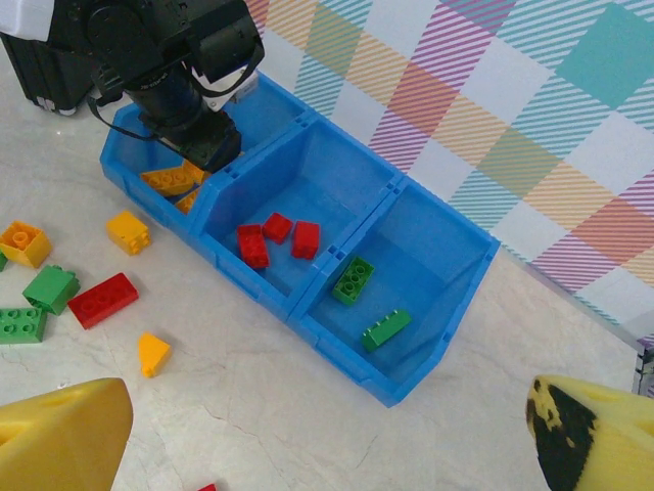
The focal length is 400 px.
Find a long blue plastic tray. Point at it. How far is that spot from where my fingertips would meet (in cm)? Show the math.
Where the fingertips would meet: pixel (328, 398), depth ≈ 9.3 cm
Long blue plastic tray: pixel (460, 308), depth ≈ 44.6 cm
Forward = object depth - fingertip depth = 44.6 - 9.3 = 35.3 cm
Right of the fingertips ≈ 15.2 cm
Down from the fingertips ≈ 3.3 cm
Straight-line distance = sqrt(forward^2 + right^2 + down^2) = sqrt(35.3^2 + 15.2^2 + 3.3^2) = 38.6 cm
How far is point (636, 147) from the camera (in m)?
0.505
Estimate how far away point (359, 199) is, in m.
0.599
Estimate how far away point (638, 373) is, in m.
0.608
